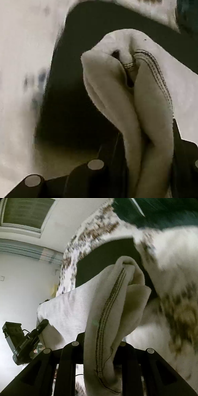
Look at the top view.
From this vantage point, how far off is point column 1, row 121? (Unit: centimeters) It's about 32 cm away.
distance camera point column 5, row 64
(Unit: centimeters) Maybe 35 cm.
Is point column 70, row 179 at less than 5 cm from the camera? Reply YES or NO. NO
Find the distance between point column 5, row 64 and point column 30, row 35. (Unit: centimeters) Somewhere around 8 cm.
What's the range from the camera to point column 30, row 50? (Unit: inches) That's 15 in.
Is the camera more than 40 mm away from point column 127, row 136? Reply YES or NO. YES
